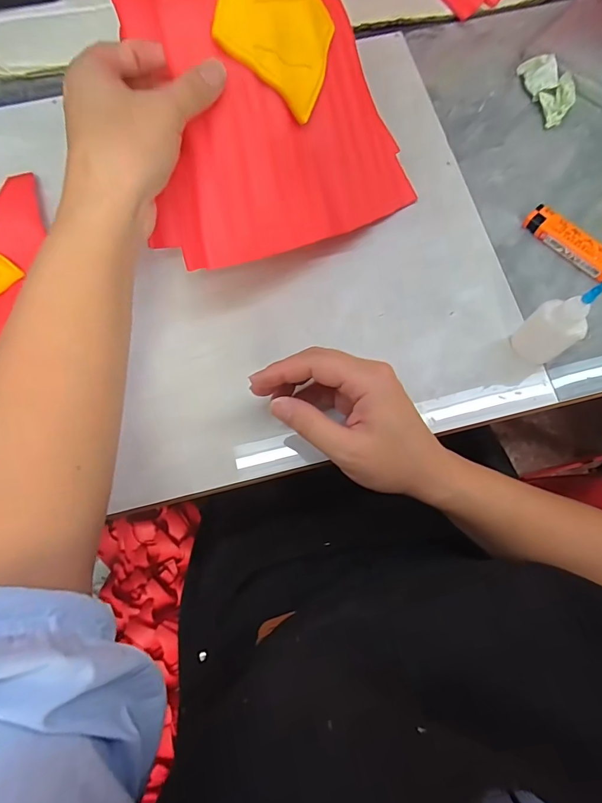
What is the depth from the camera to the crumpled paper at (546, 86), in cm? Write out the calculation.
Edges: (528, 59), (561, 122)
Actual size parallel to the image plane ~ 6.5 cm
Size in pixels = sqrt((561 - 528)**2 + (122 - 59)**2) = 71 px
Focal length ~ 420 px
Depth = focal length * actual size / size in pixels = 420 * 6.5 / 71 = 38.5 cm
